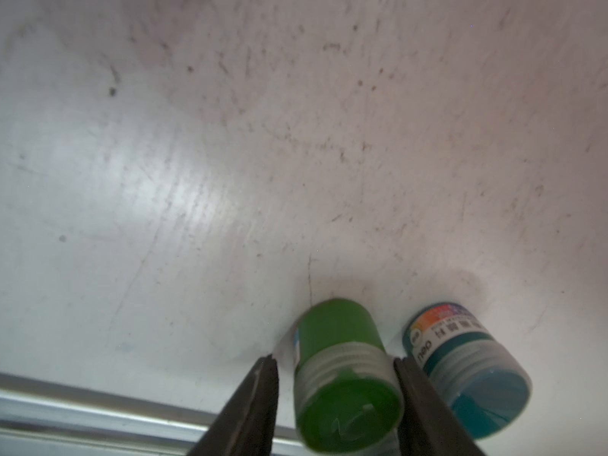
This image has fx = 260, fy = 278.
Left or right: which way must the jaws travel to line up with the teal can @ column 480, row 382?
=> Easy: right.
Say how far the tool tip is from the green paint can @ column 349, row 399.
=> My estimate: 0.022 metres.
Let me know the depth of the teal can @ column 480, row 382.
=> Roughly 0.085 metres from the viewpoint.
